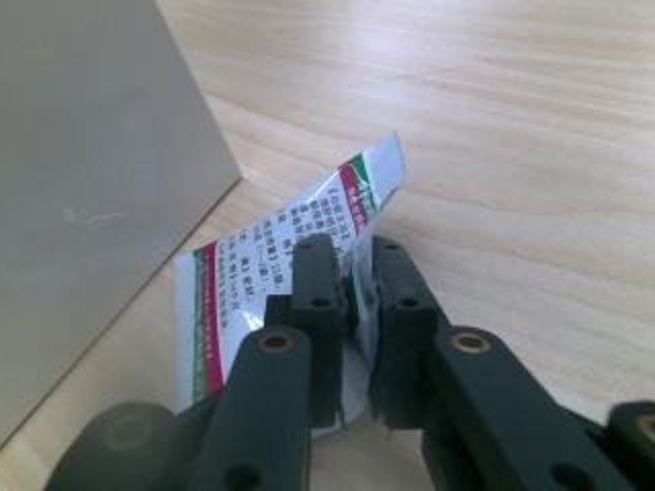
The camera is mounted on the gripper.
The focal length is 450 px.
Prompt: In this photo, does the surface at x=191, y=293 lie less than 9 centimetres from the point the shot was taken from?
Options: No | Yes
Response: No

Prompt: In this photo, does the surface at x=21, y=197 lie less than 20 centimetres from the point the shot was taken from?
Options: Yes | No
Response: Yes

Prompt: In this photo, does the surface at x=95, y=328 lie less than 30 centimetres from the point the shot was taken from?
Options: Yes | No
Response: Yes

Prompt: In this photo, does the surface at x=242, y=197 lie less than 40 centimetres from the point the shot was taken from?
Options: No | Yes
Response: Yes

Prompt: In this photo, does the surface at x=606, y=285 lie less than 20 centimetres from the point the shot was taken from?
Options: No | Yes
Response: Yes

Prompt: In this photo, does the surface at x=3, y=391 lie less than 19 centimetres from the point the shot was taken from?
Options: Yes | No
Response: Yes

